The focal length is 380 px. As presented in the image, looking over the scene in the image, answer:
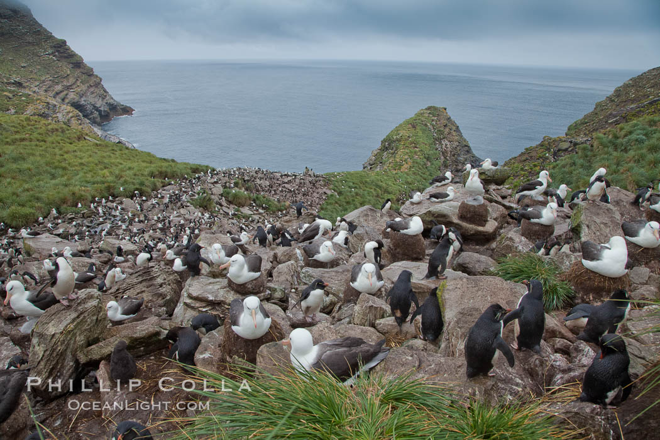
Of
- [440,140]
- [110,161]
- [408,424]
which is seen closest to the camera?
[408,424]

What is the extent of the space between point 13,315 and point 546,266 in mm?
13678

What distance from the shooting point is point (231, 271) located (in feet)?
27.7

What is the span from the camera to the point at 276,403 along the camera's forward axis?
10.9ft

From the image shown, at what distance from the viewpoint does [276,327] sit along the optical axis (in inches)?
282

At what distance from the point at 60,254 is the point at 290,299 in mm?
10238

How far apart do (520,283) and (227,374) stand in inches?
244

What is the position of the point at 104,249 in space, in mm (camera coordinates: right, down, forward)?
(-9608, 1243, 16281)

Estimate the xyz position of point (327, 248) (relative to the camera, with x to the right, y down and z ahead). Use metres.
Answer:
(-0.07, 0.89, 11.97)

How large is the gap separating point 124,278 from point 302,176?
22.2 metres

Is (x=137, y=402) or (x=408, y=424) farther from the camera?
(x=137, y=402)

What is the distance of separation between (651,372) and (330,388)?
2.76 metres

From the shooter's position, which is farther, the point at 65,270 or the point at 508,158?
the point at 508,158

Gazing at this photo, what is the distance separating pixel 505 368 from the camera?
5074 mm

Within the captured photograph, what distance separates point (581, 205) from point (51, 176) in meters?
27.5

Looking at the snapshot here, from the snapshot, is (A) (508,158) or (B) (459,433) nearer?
(B) (459,433)

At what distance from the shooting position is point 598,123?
32.4 metres

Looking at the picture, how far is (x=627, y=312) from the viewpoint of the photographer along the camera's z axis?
20.3ft

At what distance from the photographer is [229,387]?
393 cm

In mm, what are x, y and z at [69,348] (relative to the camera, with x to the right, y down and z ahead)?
(-4787, 2362, 7035)

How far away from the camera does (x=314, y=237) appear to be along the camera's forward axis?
16.0m

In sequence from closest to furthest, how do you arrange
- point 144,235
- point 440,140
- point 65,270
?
point 65,270, point 144,235, point 440,140

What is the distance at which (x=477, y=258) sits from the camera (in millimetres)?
10828
